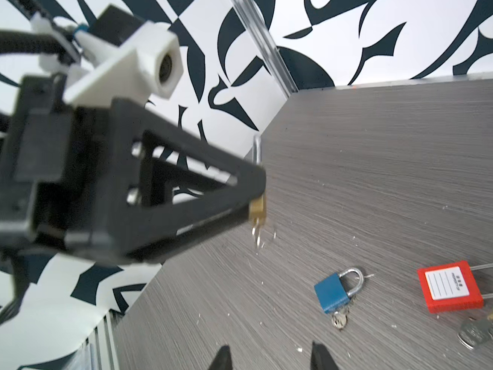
1. The gripper is over the thin key at (473,335) and must go to the blue padlock. Which way across the image should it move, right or left?
left
2. Suppose the blue padlock is pushed on its right side, camera view. Does it slide toward the thin key at (473,335)?
no
